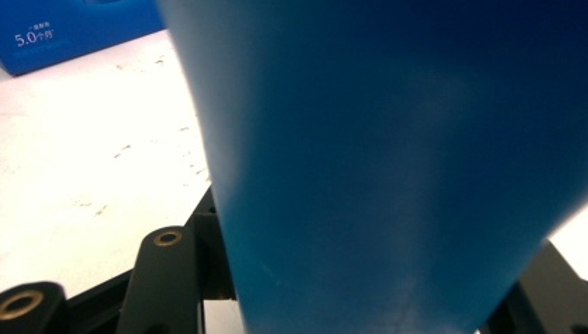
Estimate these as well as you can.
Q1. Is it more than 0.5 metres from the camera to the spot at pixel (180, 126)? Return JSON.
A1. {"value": false}

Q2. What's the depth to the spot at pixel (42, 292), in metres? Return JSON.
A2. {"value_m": 0.062}

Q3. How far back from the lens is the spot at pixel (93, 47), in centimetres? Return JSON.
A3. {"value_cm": 34.6}

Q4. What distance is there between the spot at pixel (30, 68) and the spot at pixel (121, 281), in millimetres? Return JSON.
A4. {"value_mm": 354}

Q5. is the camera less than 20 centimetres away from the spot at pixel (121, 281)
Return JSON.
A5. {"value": true}

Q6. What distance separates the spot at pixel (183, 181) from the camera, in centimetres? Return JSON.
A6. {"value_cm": 21.1}

